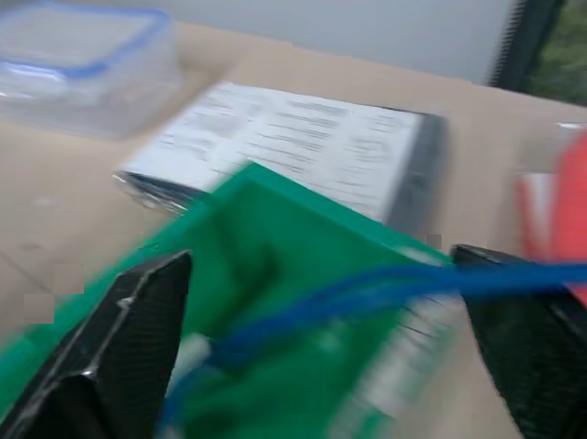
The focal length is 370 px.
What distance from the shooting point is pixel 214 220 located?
183 millimetres

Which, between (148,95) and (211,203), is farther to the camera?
(148,95)

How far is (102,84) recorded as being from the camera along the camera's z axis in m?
0.31

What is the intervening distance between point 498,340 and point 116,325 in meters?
0.08

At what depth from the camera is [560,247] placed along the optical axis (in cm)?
19.0

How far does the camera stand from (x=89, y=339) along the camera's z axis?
6.0 cm

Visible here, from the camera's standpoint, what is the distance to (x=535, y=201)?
0.782 ft

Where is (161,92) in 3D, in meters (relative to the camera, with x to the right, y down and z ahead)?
(-0.140, -0.135, 0.386)

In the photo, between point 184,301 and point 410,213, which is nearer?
point 184,301

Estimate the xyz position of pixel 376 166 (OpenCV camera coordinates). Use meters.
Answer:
(0.059, -0.037, 0.262)

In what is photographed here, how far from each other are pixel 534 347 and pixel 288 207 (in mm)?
131

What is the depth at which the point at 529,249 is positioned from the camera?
0.21 meters

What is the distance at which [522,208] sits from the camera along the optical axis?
253mm

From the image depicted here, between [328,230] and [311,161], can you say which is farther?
[311,161]

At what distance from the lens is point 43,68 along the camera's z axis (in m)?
0.31

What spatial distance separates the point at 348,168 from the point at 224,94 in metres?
0.17

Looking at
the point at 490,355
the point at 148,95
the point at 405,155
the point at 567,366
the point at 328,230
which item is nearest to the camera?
the point at 567,366

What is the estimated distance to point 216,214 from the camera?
7.21 inches

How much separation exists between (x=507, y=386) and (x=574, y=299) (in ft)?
0.08

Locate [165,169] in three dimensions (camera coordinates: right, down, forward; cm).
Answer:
(-9.8, -3.8, 27.8)

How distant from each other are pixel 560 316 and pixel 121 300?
0.08 metres

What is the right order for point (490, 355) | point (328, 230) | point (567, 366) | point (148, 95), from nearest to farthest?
point (567, 366) < point (490, 355) < point (328, 230) < point (148, 95)

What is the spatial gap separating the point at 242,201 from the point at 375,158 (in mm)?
120
